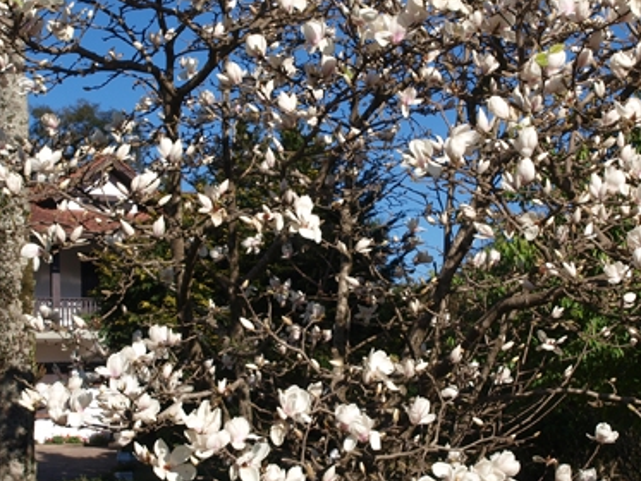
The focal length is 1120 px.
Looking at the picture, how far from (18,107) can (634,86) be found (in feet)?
15.6

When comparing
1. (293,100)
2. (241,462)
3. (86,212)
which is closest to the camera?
(241,462)

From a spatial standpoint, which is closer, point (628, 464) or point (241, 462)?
point (241, 462)

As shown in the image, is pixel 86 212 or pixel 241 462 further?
pixel 86 212

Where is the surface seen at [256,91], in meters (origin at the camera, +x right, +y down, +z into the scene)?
(-0.31, -0.72, 5.47)

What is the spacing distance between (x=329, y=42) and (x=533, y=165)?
3.49 ft

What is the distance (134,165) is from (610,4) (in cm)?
277

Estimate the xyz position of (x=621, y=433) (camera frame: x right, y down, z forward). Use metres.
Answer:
(3.50, 2.25, 13.00)

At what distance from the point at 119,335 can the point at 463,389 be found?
1330cm

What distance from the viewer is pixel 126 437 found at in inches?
176

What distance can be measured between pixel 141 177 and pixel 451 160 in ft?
4.94

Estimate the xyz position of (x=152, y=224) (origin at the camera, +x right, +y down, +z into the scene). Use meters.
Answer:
(-0.82, -0.08, 5.49)

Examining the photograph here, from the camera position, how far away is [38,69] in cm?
590

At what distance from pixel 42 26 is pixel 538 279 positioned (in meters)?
2.61

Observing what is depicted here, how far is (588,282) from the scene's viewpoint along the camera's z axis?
4.53 m

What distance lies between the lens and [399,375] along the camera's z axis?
195 inches

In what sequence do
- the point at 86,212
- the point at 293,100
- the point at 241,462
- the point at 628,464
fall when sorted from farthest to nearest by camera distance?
1. the point at 628,464
2. the point at 86,212
3. the point at 293,100
4. the point at 241,462

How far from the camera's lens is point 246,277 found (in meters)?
5.93

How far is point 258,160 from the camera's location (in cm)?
575

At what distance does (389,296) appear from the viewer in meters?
6.31

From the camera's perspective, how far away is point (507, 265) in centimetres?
790

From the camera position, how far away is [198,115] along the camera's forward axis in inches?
254
